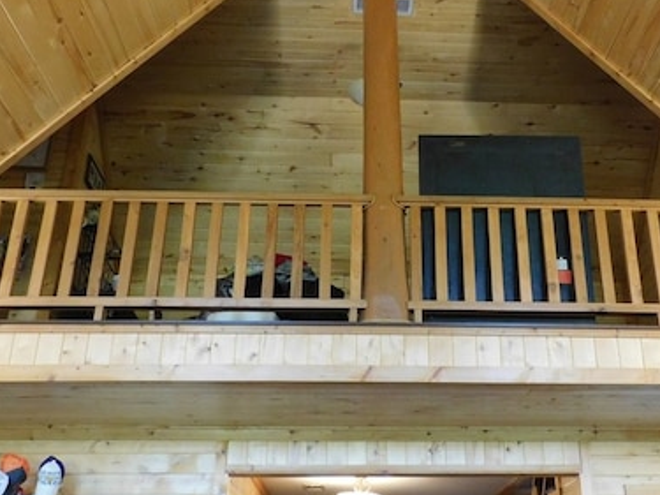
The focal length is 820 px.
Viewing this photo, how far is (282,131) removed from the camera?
6.75 meters

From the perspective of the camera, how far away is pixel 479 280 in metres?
4.38

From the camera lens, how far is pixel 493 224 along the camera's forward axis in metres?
4.23

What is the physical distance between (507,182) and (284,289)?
61.1 inches

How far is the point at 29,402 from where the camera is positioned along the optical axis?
14.0ft

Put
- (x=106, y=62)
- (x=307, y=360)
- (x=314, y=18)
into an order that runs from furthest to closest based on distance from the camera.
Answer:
(x=314, y=18) > (x=106, y=62) > (x=307, y=360)

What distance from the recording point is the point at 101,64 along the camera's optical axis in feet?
14.9

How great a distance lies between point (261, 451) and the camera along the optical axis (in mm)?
4683

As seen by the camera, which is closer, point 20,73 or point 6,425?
point 20,73

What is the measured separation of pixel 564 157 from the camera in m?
5.10

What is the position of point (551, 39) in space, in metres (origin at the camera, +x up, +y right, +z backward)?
(1.61, 1.72, -6.18)

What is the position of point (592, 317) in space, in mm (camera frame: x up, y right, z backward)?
(-383, 1426, -4357)

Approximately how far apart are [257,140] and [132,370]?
3.28 m

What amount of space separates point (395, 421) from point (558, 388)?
3.45 feet

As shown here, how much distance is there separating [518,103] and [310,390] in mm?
3710

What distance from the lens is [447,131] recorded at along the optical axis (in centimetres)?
674

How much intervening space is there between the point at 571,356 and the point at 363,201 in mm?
1284

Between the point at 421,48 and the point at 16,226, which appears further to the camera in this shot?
the point at 421,48

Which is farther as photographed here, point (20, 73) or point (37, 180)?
point (37, 180)

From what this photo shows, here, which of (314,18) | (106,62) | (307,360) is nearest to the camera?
(307,360)

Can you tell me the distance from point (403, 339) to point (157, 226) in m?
1.40

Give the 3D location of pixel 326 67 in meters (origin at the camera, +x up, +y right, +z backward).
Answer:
(1.43, -0.02, -6.47)

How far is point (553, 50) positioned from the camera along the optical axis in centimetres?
627
